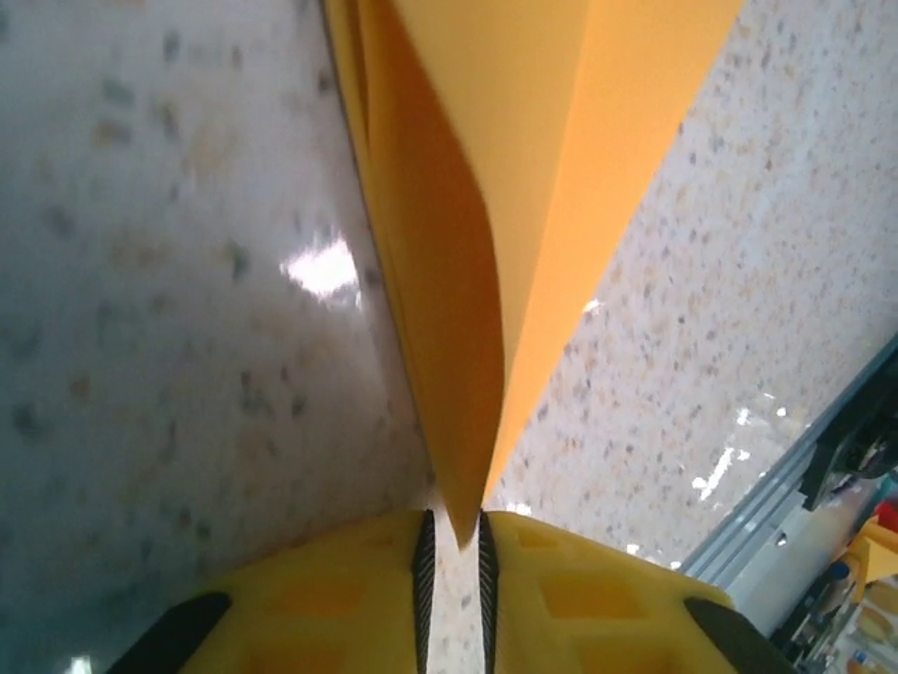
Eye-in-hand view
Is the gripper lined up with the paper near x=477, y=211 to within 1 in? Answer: No
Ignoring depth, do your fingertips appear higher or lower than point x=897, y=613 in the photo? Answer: Higher
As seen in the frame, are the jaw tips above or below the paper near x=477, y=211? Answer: Below
